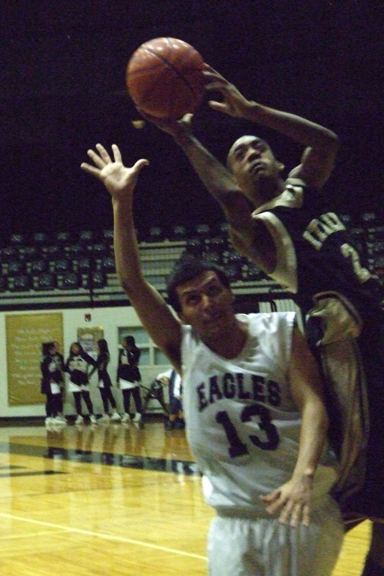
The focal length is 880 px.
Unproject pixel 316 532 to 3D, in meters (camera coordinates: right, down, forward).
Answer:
(0.32, 0.63, 2.28)

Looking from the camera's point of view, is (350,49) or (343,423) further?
(350,49)

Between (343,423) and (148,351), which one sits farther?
(148,351)

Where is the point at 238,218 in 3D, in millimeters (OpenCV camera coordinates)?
(143, -214, 2705)

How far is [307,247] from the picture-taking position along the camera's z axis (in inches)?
111

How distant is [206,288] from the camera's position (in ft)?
7.73

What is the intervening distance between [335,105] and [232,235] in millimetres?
11840

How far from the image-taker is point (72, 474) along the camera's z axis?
834 centimetres

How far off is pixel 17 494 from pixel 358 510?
5.09 meters

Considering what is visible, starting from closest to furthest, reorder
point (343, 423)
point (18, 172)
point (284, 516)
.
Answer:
point (284, 516) → point (343, 423) → point (18, 172)

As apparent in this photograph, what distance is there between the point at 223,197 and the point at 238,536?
997 mm

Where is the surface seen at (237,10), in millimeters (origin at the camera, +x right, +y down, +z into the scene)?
(705, -4291, 13625)

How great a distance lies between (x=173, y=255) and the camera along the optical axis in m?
16.8

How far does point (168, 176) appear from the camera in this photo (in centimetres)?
1805

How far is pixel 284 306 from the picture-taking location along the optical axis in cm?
1462

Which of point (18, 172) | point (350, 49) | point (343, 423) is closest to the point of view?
point (343, 423)

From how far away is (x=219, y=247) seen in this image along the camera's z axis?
16859 millimetres

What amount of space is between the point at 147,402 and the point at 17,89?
5733 mm

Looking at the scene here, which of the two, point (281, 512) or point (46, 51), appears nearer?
point (281, 512)

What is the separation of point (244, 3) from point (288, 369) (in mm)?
12173

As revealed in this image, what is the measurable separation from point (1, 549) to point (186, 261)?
332 centimetres

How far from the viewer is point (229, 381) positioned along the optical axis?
91.1 inches

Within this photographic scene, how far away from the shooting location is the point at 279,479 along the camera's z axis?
230 centimetres
